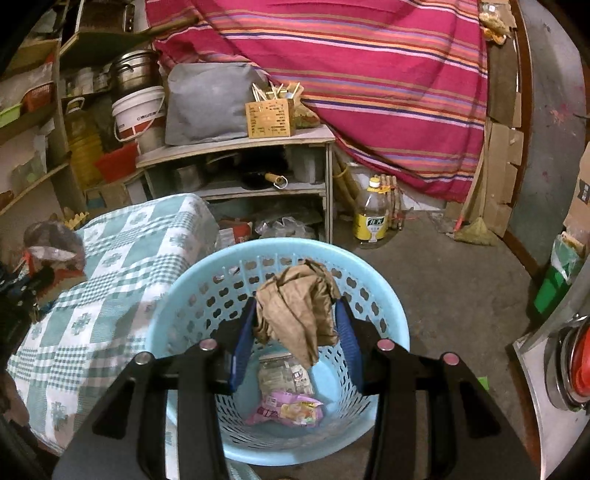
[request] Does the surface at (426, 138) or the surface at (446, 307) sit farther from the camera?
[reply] The surface at (426, 138)
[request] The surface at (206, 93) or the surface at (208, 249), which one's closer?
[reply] The surface at (208, 249)
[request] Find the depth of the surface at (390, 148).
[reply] Roughly 0.999m
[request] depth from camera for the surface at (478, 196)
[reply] Roughly 1.044m
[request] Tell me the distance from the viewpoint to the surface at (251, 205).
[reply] Roughly 1.070m
